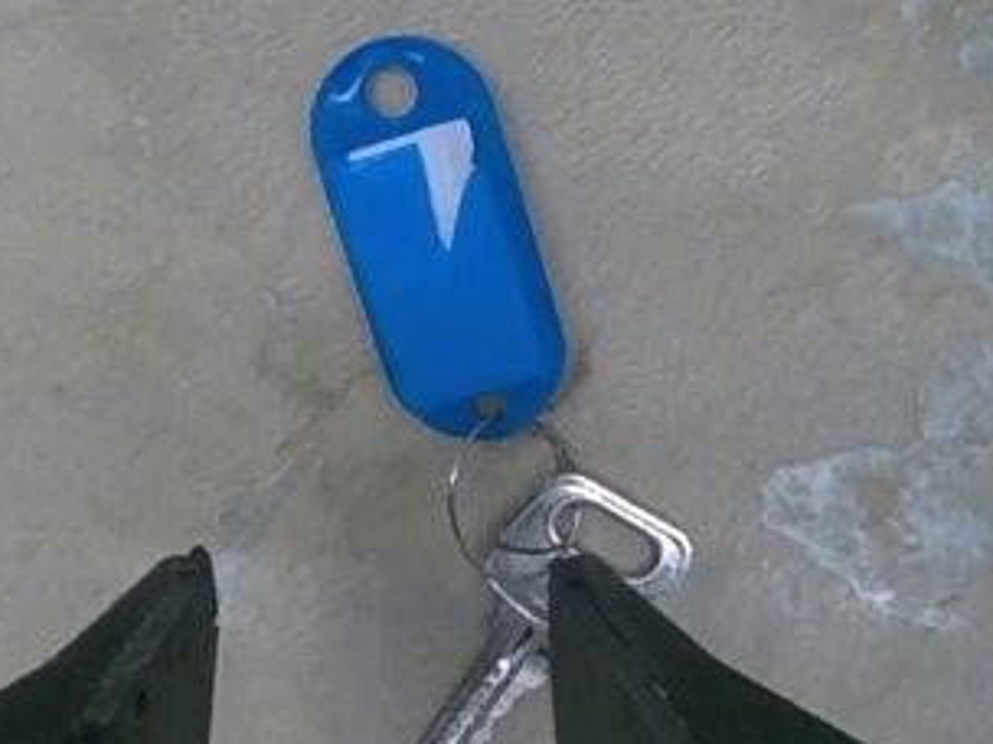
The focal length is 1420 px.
Prompt: Taking the blue tag as the starting point, is the silver key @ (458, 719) up or down in the frame?
Response: down

Prompt: Compared with 0.35 in, is the blue tag narrower?
Response: no

